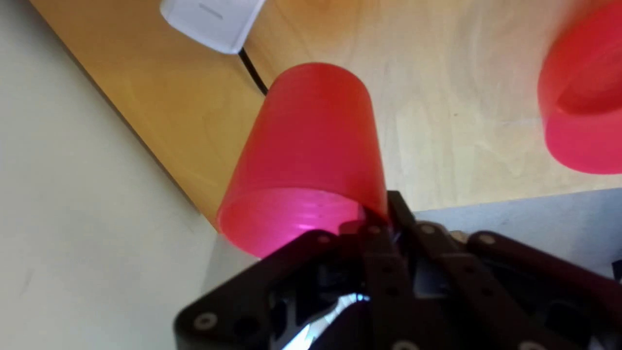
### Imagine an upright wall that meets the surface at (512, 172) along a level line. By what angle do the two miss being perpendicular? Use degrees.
0°.

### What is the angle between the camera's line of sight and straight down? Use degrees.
46°.

